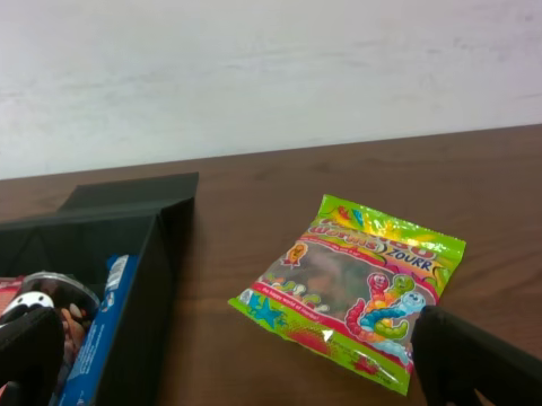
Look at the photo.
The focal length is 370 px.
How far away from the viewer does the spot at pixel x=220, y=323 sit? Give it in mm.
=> 309 mm
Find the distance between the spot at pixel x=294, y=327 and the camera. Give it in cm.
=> 28.0 cm
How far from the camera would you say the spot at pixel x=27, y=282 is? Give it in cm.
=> 25.8 cm
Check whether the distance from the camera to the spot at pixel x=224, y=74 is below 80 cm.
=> yes
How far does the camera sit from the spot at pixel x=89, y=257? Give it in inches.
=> 13.3 in
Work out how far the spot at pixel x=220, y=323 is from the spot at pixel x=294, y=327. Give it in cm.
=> 6.7 cm
